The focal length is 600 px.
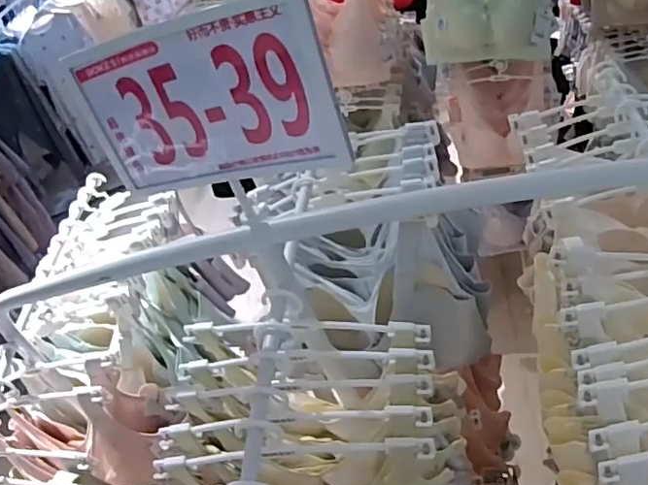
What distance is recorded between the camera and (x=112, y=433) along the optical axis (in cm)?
68.5

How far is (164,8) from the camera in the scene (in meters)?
3.776

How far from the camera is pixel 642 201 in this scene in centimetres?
72.2

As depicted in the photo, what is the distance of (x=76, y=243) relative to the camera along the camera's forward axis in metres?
0.862

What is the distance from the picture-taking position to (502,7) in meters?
1.235

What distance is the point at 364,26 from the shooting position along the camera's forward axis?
54.07 inches

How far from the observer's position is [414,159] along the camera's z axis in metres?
0.730

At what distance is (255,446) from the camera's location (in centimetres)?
45.1
